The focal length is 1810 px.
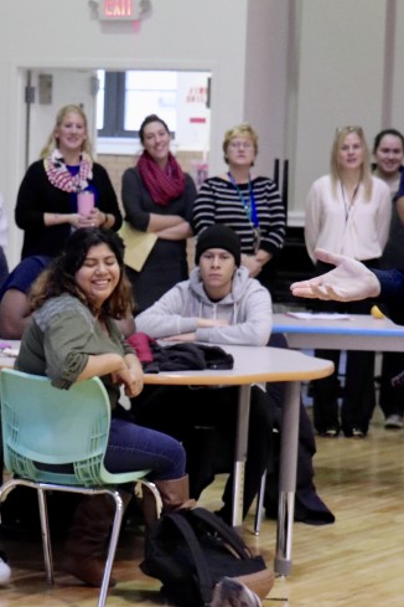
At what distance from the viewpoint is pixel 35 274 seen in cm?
684

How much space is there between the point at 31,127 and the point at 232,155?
3519mm

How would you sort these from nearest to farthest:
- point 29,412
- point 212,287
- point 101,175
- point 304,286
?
1. point 304,286
2. point 29,412
3. point 212,287
4. point 101,175

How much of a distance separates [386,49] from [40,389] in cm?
658

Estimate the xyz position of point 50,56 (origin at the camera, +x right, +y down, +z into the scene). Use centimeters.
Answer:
(-102, -166, 1228)

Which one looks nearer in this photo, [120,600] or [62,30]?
[120,600]

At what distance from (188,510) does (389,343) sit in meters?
1.91

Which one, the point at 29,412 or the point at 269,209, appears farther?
the point at 269,209

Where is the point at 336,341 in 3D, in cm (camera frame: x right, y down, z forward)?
(57, 16, 770)

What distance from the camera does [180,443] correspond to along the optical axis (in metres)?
6.05

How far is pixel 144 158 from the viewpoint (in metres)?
9.66

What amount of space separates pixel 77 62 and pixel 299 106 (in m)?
1.52

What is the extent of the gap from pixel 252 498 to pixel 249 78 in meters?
4.93

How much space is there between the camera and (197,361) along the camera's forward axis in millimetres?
6255

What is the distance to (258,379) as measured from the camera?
6127 mm

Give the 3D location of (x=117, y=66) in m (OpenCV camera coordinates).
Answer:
(-0.57, -1.57, 12.13)

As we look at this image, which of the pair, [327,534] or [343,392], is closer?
[327,534]

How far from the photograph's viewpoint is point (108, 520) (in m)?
6.19

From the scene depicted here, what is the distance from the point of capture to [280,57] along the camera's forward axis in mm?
12130

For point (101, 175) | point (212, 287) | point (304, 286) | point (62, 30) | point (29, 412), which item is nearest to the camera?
point (304, 286)

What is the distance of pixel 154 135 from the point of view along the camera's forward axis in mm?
9574

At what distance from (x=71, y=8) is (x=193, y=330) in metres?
5.75

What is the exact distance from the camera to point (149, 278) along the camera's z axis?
9438mm
